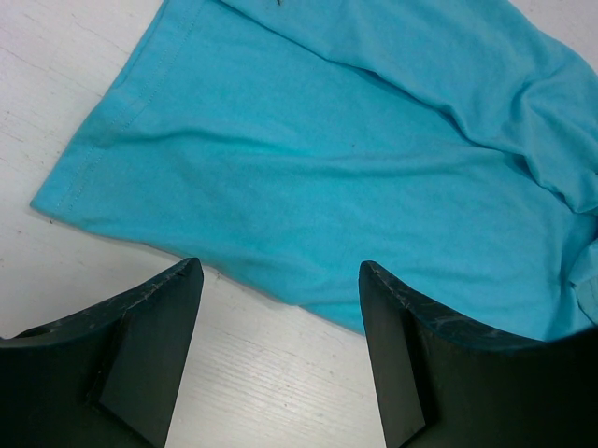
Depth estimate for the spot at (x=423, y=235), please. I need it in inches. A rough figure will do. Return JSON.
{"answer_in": 11}
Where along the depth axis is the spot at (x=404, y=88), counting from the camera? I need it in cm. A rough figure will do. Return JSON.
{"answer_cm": 26}
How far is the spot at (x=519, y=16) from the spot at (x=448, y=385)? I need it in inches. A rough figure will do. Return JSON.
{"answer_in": 13}
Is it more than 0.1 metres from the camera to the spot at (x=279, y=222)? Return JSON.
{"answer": true}
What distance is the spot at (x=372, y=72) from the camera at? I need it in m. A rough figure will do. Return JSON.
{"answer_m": 0.26}
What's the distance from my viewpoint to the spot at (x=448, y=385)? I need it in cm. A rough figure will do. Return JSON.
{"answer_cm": 6}
